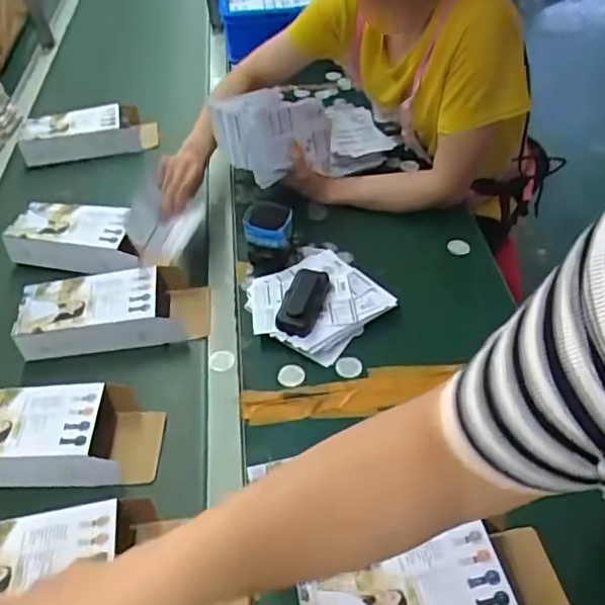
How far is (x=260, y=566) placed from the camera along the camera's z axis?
340 millimetres

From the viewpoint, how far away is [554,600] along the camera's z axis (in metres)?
0.56

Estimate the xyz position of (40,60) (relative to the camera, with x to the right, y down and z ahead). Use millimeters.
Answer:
(-754, -698, 1711)

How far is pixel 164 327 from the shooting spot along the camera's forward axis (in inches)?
32.26

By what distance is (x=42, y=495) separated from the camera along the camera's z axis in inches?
26.99

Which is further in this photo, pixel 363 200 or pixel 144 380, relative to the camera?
pixel 363 200

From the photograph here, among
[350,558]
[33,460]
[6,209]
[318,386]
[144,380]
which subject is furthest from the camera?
[6,209]

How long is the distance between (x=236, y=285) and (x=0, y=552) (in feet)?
1.50

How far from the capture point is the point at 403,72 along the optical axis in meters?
0.96

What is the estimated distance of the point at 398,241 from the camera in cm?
106.9

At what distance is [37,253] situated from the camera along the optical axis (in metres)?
0.95

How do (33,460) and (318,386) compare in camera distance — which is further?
(318,386)

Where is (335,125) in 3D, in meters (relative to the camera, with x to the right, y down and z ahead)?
(0.061, -0.328, 1.104)

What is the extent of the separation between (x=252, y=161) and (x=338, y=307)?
1.025ft

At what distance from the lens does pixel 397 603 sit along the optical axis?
0.54 metres

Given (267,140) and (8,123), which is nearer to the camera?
(267,140)

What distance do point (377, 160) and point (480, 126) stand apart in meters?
0.24

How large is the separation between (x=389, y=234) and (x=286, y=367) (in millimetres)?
385

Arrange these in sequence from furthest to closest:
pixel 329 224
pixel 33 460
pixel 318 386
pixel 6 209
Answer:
pixel 6 209
pixel 329 224
pixel 318 386
pixel 33 460

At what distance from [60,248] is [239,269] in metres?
0.29

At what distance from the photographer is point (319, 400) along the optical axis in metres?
0.75

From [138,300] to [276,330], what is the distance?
0.20m

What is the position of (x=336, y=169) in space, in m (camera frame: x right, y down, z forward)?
(0.063, -0.249, 1.111)
